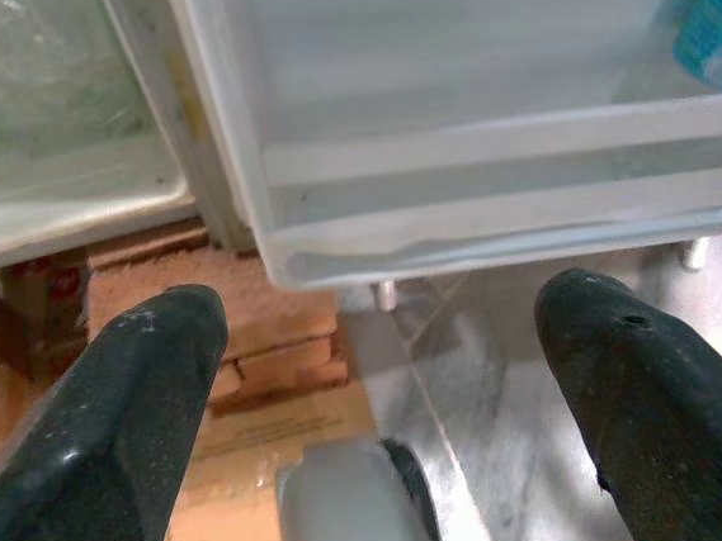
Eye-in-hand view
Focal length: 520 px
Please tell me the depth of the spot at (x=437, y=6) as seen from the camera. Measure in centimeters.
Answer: 27.3
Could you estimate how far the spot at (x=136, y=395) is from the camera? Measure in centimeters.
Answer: 6.3
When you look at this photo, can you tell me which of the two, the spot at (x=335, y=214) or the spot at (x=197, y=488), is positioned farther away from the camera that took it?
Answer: spot at (x=197, y=488)
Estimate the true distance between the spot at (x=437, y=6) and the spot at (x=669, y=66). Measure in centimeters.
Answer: 16.5
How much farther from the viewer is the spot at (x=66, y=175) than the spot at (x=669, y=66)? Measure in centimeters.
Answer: 11.7
